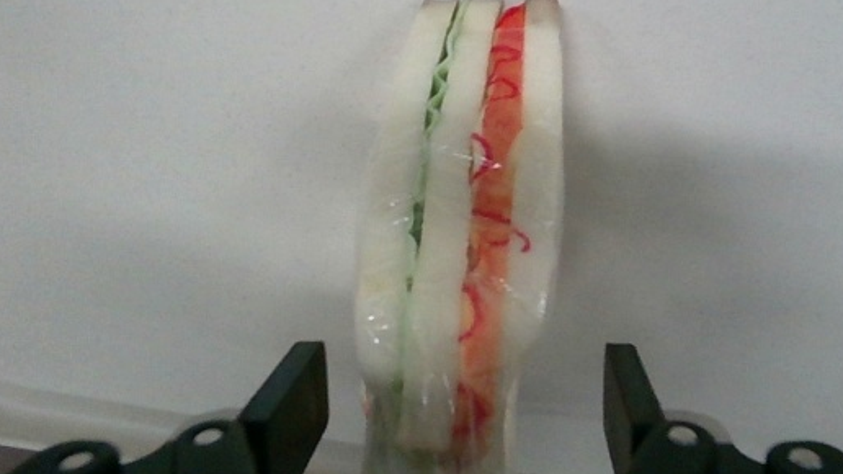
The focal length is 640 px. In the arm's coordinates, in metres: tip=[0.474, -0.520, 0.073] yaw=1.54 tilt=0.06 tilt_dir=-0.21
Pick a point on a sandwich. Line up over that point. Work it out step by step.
Sandwich: pixel (463, 303)
Where the gripper would land: (468, 365)
Error right in the image ≈ 0.001 m
Error up in the image ≈ 0.027 m
Image right, in the arm's axes = (cos(yaw), sin(yaw)) = (cos(1.54), sin(1.54)) = (0.031, 1.000)
Image up, in the arm's axes = (-sin(yaw), cos(yaw)) = (-1.000, 0.031)
Move = error right · image right + error up · image up = 0.001 · (0.031, 1.000) + 0.027 · (-1.000, 0.031) = (-0.027, 0.002) m
Target = tip + move = (0.474, -0.520) + (-0.027, 0.002) = (0.447, -0.518) m
Distance to move = √((-0.027)² + 0.002²) = 0.027 m
Lined up before the move (within 0.02 m)? 0.027 ≥ 0.02, so no
